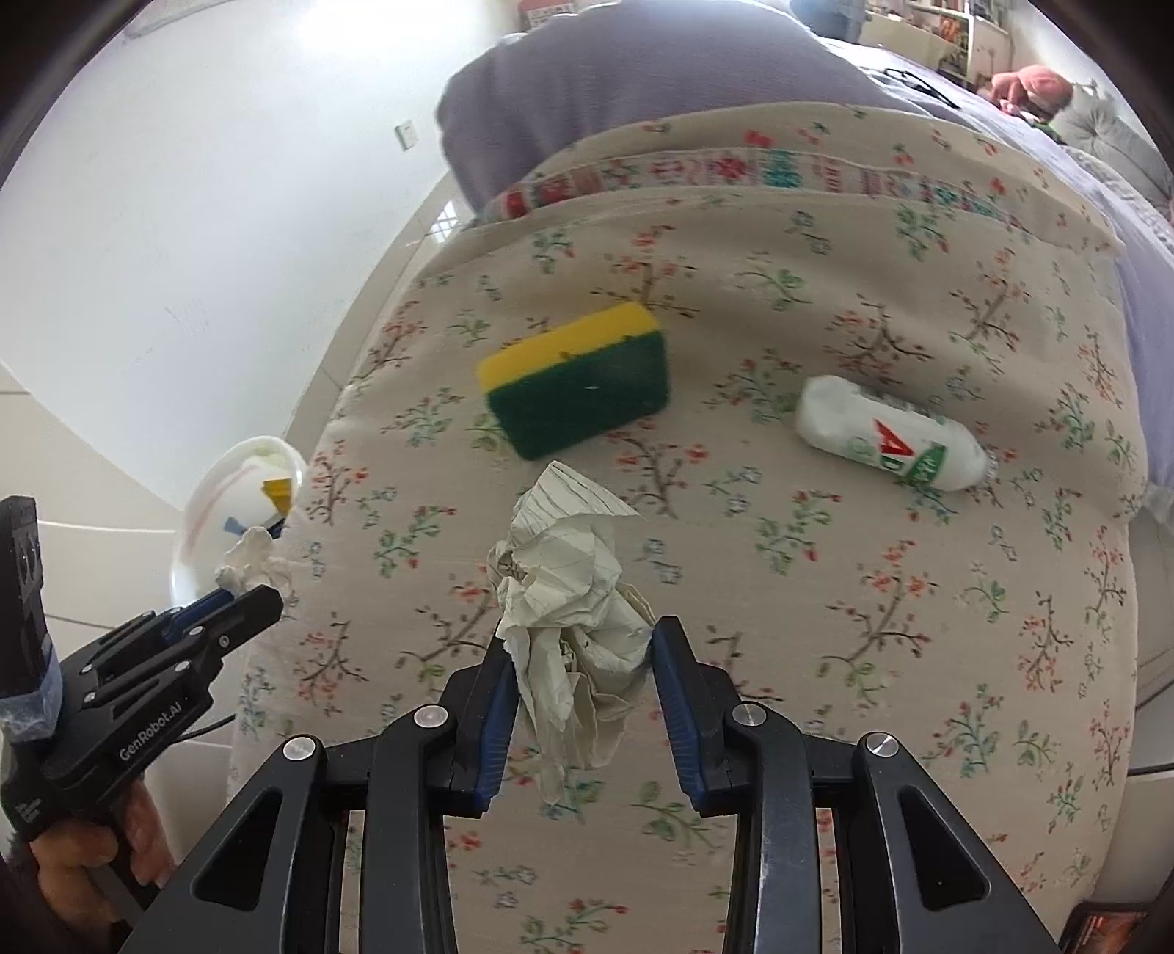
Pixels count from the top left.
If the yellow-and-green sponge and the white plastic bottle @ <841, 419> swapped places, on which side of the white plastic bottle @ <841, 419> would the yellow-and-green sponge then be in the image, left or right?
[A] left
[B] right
[B]
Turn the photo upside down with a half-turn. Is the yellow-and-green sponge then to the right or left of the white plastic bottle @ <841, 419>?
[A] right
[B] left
[A]
